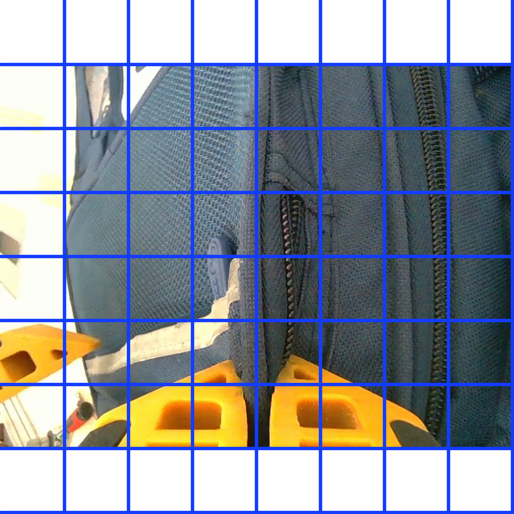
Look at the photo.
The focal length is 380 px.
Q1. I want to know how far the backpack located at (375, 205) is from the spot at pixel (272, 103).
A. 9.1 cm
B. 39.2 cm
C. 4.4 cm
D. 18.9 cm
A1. C

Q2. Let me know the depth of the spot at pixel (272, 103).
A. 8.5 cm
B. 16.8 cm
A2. A

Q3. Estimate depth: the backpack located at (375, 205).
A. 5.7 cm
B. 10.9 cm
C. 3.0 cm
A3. B

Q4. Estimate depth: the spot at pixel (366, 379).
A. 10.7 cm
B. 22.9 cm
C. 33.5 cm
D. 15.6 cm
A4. A

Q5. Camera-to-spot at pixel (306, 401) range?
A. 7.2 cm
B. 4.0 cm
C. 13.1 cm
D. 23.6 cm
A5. A

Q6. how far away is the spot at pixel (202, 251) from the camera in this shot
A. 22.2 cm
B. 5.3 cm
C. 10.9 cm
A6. C

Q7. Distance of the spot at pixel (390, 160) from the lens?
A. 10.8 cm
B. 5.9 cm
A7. A

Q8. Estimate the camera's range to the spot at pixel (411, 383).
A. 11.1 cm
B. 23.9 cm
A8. A

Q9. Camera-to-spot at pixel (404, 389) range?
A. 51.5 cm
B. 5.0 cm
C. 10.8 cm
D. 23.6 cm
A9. C

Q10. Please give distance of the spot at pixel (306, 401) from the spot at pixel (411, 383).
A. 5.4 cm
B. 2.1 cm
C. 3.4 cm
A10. A

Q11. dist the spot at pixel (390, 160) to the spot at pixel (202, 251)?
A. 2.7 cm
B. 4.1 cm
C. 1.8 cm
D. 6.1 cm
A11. D

